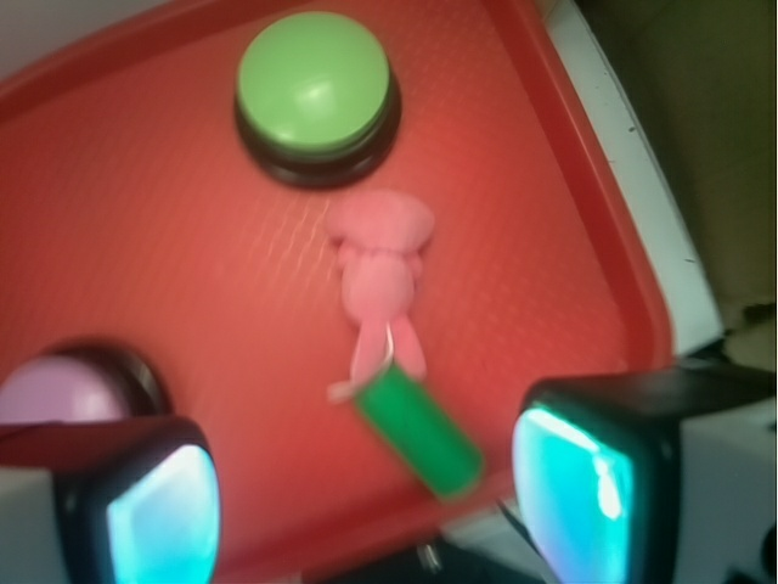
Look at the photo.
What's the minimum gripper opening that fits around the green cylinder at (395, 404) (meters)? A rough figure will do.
Roughly 0.03m

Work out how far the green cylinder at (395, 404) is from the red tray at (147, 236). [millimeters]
Roughly 154mm

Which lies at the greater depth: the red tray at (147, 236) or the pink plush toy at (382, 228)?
The red tray

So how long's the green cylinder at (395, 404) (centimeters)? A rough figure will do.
Roughly 7cm

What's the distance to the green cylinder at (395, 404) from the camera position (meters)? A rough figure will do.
Roughly 0.17m

